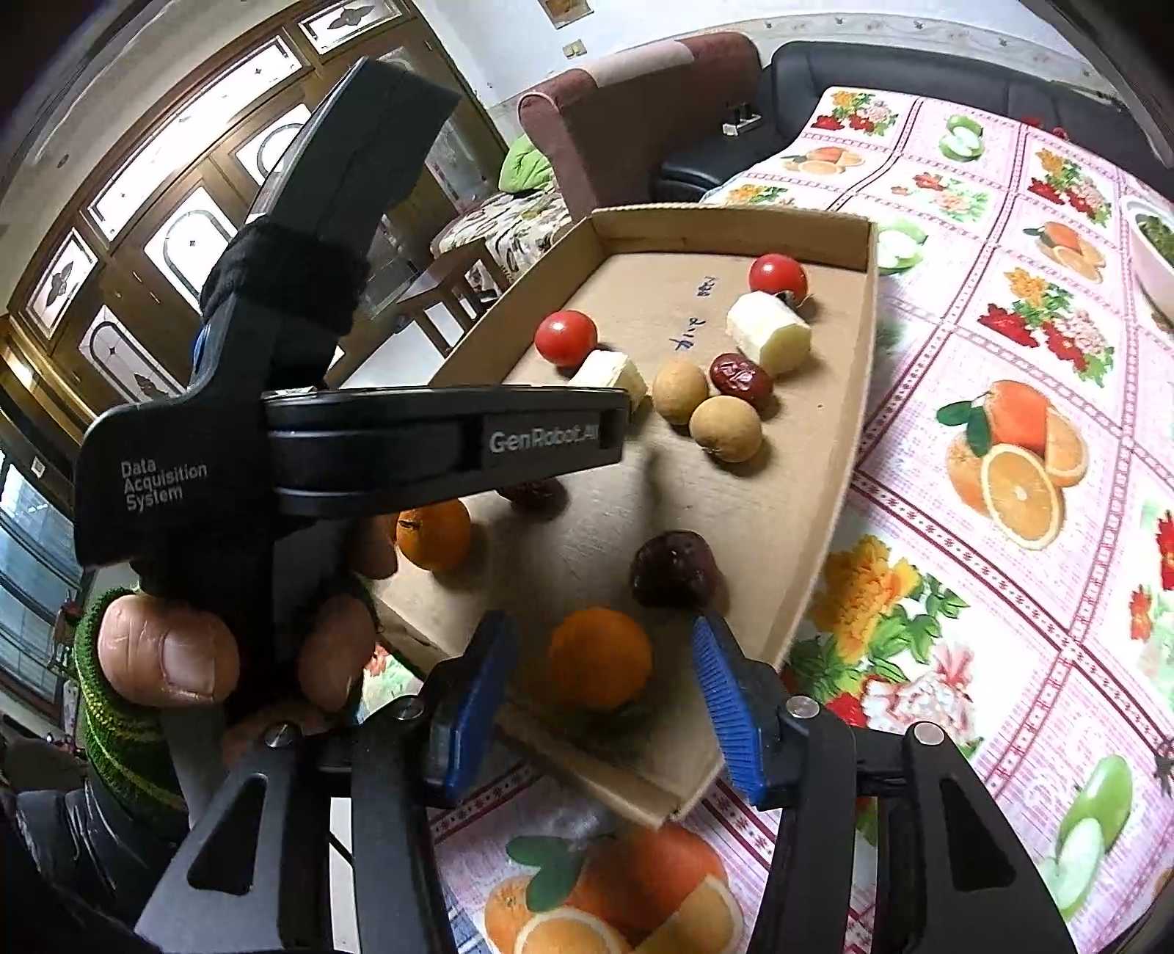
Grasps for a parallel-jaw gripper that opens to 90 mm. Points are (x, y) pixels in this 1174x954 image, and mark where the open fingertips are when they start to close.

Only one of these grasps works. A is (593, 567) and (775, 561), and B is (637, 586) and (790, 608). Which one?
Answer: A

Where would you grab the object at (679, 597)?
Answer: [[610, 570], [758, 583]]

